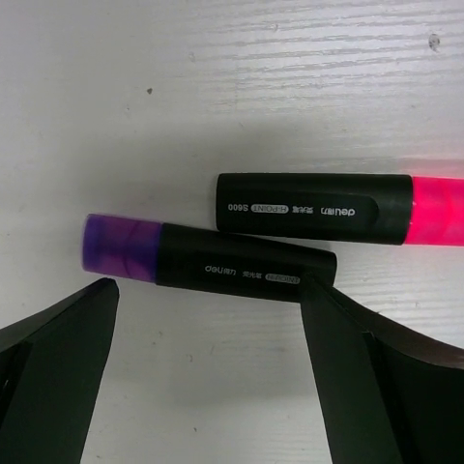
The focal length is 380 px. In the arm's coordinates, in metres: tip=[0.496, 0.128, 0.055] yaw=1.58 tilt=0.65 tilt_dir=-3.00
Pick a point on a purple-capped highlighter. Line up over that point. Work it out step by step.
Purple-capped highlighter: pixel (168, 255)
Spot straight below the gripper: (210, 276)
Gap right in the picture ≈ -0.017 m
Gap up in the picture ≈ 0.009 m
Picture right, in the arm's axes = (cos(yaw), sin(yaw)) = (cos(1.58), sin(1.58)) = (-0.009, 1.000)
Picture up, in the arm's axes = (-sin(yaw), cos(yaw)) = (-1.000, -0.009)
Move = gap right × picture right + gap up × picture up = -0.017 × (-0.009, 1.000) + 0.009 × (-1.000, -0.009) = (-0.009, -0.017) m
New position = tip + move = (0.496, 0.128) + (-0.009, -0.017) = (0.487, 0.111) m
Length of the move = √((-0.009)² + (-0.017)²) = 0.019 m
Lined up to begin with (within 0.02 m)? 0.019 < 0.02, so yes
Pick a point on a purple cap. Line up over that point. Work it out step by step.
Purple cap: pixel (119, 246)
Spot straight below the gripper: (210, 276)
Gap right in the picture ≈ -0.037 m
Gap up in the picture ≈ 0.013 m
Picture right, in the arm's axes = (cos(yaw), sin(yaw)) = (cos(1.58), sin(1.58)) = (-0.009, 1.000)
Picture up, in the arm's axes = (-sin(yaw), cos(yaw)) = (-1.000, -0.009)
Move = gap right × picture right + gap up × picture up = -0.037 × (-0.009, 1.000) + 0.013 × (-1.000, -0.009) = (-0.013, -0.037) m
New position = tip + move = (0.496, 0.128) + (-0.013, -0.037) = (0.483, 0.091) m
Length of the move = √((-0.013)² + (-0.037)²) = 0.039 m
Lined up to begin with (within 0.02 m)? 0.039 ≥ 0.02, so no
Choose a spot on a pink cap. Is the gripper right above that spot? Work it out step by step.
Pink cap: pixel (456, 212)
Spot straight below the gripper: (210, 276)
Gap right in the picture ≈ 0.091 m
Gap up in the picture ≈ 0.028 m
Picture right, in the arm's axes = (cos(yaw), sin(yaw)) = (cos(1.58), sin(1.58)) = (-0.009, 1.000)
Picture up, in the arm's axes = (-sin(yaw), cos(yaw)) = (-1.000, -0.009)
Move = gap right × picture right + gap up × picture up = 0.091 × (-0.009, 1.000) + 0.028 × (-1.000, -0.009) = (-0.029, 0.091) m
New position = tip + move = (0.496, 0.128) + (-0.029, 0.091) = (0.467, 0.219) m
Length of the move = √((-0.029)² + 0.091²) = 0.096 m
Lined up (within 0.02 m)? 0.096 ≥ 0.02, so no
